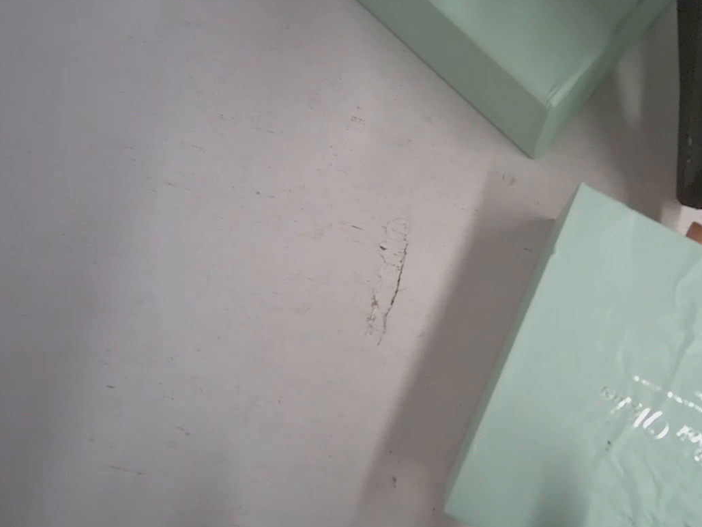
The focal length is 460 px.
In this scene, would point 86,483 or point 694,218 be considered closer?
point 694,218

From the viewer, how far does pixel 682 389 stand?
0.105 metres

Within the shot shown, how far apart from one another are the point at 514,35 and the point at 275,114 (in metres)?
0.086

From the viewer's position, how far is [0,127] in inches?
7.50

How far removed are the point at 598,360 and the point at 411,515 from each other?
0.079m

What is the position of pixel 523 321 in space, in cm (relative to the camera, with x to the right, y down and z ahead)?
(4.8, 1.5, 11.8)

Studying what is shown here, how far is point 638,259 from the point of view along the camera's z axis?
0.368ft

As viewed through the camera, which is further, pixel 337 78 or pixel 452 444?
pixel 337 78

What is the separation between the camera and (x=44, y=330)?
0.178 metres

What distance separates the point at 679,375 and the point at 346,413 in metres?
0.103

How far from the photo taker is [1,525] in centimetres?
17.2

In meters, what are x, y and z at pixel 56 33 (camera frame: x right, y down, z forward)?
(-0.096, -0.073, 0.192)

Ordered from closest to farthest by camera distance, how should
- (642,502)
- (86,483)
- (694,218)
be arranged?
1. (642,502)
2. (694,218)
3. (86,483)

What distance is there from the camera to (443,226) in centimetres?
15.7

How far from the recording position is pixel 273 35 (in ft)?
0.581

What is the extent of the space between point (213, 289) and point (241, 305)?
0.011m

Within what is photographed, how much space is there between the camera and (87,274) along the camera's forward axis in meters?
0.178

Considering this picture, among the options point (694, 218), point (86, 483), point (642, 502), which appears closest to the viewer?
point (642, 502)

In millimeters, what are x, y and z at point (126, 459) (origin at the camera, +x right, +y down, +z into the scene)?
(-68, 59, 168)

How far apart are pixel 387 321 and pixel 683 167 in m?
0.108

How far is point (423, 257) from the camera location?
157 mm

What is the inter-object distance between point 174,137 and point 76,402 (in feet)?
0.284

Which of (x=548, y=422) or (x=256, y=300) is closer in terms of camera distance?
(x=548, y=422)
